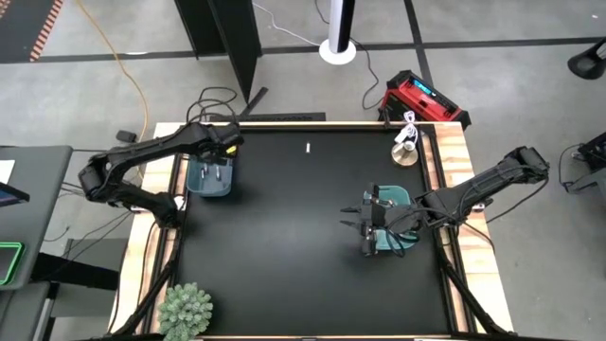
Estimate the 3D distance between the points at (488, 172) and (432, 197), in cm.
13.4
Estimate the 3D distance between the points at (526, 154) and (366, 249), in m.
0.438
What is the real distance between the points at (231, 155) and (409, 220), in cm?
55.3
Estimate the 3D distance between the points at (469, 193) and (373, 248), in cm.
25.6
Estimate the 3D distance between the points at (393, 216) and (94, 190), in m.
0.666
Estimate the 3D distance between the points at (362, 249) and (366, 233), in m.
0.047
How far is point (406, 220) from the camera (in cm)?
65.1
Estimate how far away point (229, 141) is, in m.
0.828
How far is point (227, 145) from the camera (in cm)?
83.1
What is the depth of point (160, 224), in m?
0.929
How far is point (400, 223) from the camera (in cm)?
65.6
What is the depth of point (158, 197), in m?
0.892
